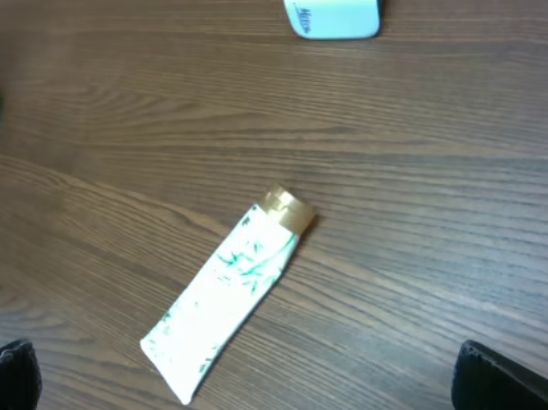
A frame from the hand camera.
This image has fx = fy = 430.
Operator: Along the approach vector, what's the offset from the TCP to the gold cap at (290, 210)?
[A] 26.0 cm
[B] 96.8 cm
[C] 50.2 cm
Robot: [A] 26.0 cm
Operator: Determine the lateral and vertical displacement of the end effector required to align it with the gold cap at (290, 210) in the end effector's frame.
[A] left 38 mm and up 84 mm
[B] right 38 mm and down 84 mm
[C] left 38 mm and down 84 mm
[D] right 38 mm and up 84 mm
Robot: [B] right 38 mm and down 84 mm
